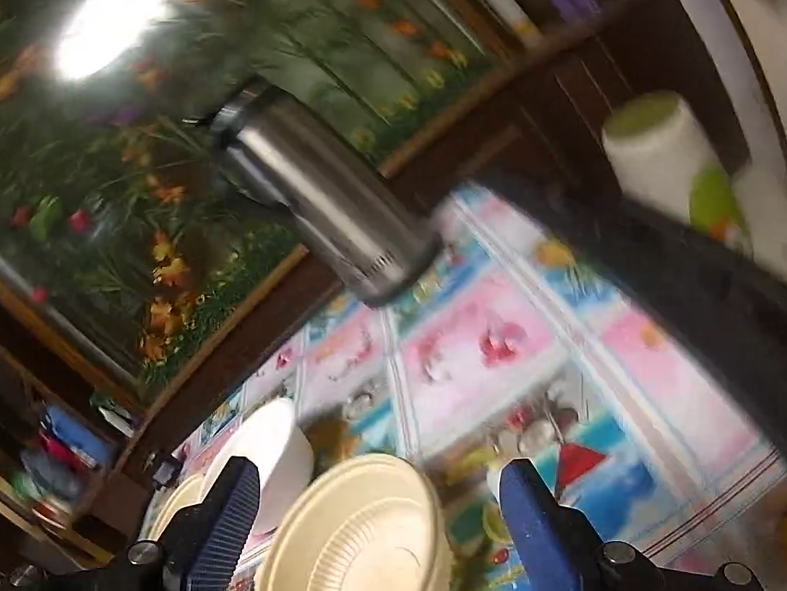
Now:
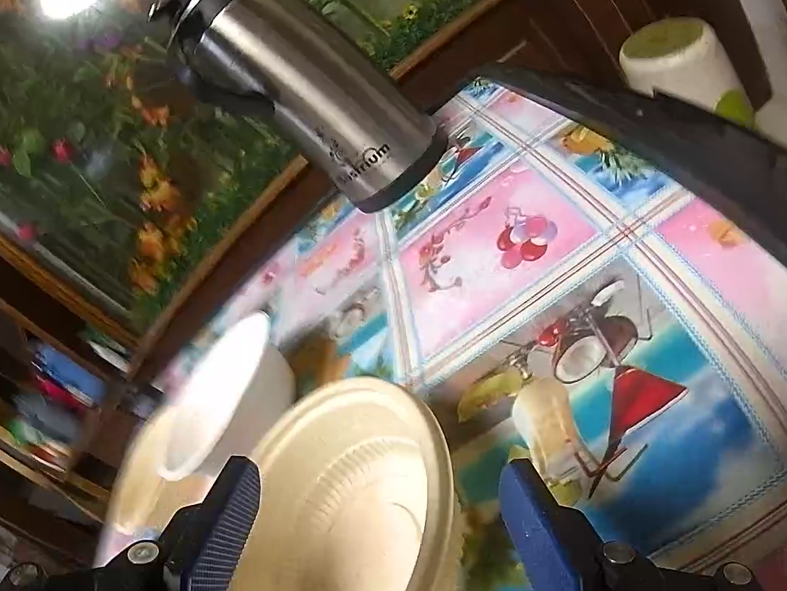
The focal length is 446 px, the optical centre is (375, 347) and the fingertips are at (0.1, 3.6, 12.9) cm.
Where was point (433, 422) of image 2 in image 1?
[428, 484]
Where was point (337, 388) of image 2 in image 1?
[352, 462]
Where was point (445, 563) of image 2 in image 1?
[436, 584]
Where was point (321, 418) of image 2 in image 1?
[340, 486]
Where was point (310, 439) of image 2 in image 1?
[331, 502]
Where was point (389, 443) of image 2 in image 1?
[394, 502]
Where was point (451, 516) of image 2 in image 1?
[441, 552]
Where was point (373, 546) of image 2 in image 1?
[382, 579]
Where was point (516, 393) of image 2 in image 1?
[490, 463]
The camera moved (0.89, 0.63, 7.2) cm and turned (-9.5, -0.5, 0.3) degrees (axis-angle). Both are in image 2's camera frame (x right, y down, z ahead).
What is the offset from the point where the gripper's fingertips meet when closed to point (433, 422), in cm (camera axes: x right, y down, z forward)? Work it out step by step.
Match in image 1: (428, 484)
Lens distortion: too large to triangulate
Estimated depth ~ 15.5 cm
Right of the camera = (x - centre x) * depth / focal length = (433 - 375) * 15.5 / 446 = 2.0 cm
Down from the camera = (y - centre y) * depth / focal length = (422 - 347) * 15.5 / 446 = 2.6 cm
Offset = (right, down, depth) - fingertips = (2.0, 2.6, 15.5) - (0.1, 3.6, 12.9) = (1.9, -1.0, 2.6) cm
Would closing now pinch that exact spot? no
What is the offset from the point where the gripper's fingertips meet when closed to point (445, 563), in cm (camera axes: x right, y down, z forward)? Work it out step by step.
Match in image 1: (436, 584)
Lens distortion: too large to triangulate
Estimated depth ~ 12.6 cm
Right of the camera ~ 2.2 cm
Down from the camera ~ 6.7 cm
Offset = (right, down, depth) - fingertips = (2.2, 6.7, 12.6) - (0.1, 3.6, 12.9) = (2.1, 3.1, -0.3) cm
Would closing now pinch that exact spot? no
